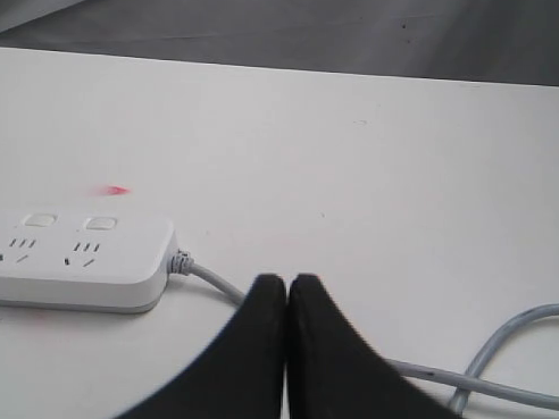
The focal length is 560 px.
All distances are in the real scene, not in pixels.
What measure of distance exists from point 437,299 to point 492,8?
3.089 feet

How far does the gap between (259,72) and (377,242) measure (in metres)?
0.338

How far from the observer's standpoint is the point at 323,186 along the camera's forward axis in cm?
47.9

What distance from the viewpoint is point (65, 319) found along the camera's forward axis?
35.2 centimetres

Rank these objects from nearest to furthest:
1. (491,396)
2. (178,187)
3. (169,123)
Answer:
1. (491,396)
2. (178,187)
3. (169,123)

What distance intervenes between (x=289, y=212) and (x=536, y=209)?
0.203 metres

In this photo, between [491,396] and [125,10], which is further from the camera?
[125,10]

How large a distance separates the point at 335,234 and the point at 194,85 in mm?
303

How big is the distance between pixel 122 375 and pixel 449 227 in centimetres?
26.2

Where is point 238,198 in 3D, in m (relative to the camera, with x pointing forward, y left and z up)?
(0.463, 0.034, 0.009)

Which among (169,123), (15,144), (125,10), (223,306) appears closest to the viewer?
(223,306)

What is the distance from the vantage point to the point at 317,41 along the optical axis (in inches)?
47.28

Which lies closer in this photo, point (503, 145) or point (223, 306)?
point (223, 306)

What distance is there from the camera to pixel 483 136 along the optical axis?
55.9 cm

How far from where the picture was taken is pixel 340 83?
0.658m

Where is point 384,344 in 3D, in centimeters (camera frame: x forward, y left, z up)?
(34.3, -6.3, -8.2)

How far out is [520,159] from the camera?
524 millimetres

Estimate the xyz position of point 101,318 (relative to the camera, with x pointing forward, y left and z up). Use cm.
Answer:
(35.4, 11.1, -6.8)

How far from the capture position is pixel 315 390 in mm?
74

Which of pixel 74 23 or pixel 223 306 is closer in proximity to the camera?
pixel 223 306

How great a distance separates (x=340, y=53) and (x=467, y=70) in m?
0.276

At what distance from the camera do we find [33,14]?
1196mm

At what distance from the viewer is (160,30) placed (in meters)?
1.199
